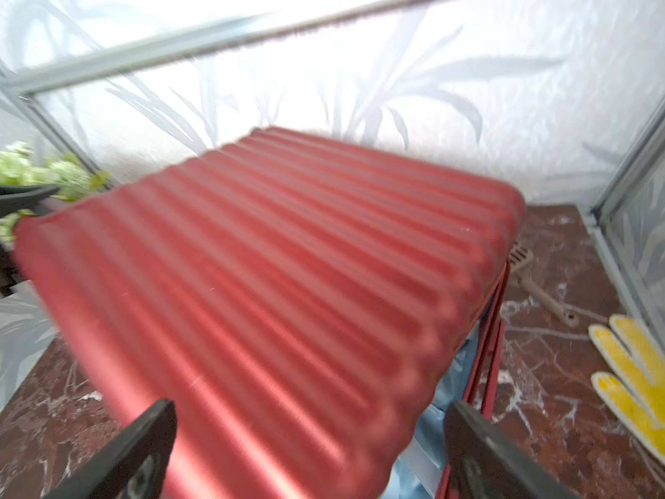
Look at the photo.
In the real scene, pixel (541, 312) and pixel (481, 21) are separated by 42 centimetres, point to point.
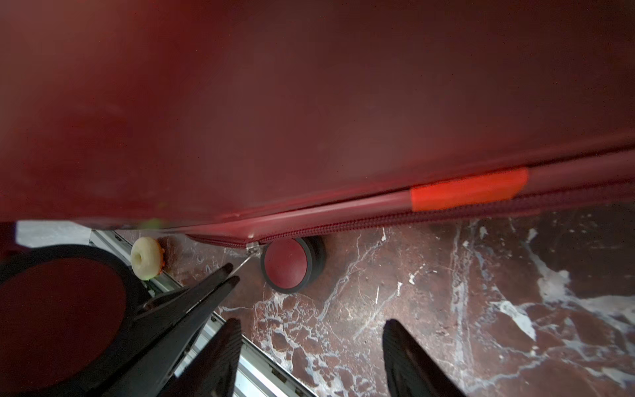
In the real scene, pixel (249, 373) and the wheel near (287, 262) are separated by 17 centimetres, point to point.
